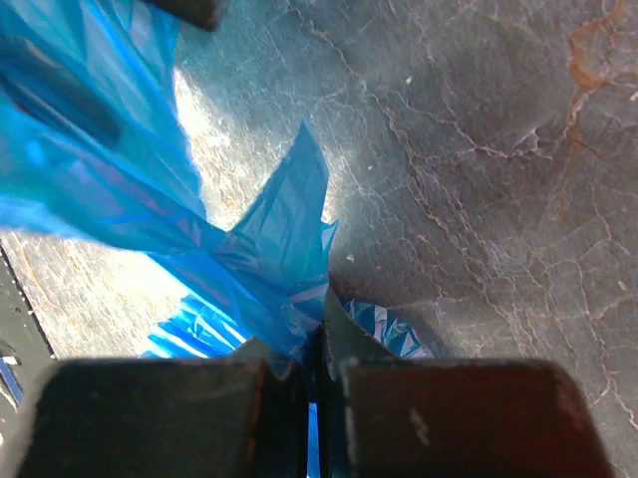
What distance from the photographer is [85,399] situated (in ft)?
0.104

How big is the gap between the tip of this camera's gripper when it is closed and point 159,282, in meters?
0.084

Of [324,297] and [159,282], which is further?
[159,282]

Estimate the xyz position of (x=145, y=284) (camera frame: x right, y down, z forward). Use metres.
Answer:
(-0.086, 0.022, 0.194)

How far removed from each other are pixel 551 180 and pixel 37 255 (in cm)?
25.6

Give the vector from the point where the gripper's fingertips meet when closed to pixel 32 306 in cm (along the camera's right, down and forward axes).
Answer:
(-17.7, 2.4, 9.4)

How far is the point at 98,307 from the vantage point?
216 mm

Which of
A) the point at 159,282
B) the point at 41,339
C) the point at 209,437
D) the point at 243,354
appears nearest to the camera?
the point at 209,437

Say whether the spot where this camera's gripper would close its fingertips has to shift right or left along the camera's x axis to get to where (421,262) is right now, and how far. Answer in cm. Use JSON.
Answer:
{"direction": "right", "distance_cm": 3.8}

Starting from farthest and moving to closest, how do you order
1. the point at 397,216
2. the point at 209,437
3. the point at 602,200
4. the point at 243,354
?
the point at 397,216 > the point at 602,200 > the point at 243,354 > the point at 209,437

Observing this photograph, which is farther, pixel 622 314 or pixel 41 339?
pixel 41 339

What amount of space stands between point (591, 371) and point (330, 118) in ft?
0.389

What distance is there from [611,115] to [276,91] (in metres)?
0.099

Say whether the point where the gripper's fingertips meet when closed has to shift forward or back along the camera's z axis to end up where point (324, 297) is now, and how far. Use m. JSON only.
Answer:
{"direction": "back", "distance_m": 0.030}

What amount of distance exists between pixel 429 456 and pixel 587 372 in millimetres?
127

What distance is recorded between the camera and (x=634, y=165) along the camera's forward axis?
103 millimetres

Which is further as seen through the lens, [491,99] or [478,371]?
[491,99]

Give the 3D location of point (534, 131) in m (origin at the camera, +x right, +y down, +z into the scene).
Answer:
(0.061, -0.031, 0.109)

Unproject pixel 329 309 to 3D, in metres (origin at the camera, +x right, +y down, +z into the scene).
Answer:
(0.003, 0.019, 0.109)

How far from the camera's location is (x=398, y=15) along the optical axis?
0.113 m

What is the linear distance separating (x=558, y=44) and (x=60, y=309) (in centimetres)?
27.0

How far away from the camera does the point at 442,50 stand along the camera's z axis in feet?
0.367

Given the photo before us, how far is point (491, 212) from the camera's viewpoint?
121 mm

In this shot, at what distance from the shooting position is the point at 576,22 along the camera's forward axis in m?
0.098

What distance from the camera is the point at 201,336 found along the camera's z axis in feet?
0.494

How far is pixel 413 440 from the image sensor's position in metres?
0.030
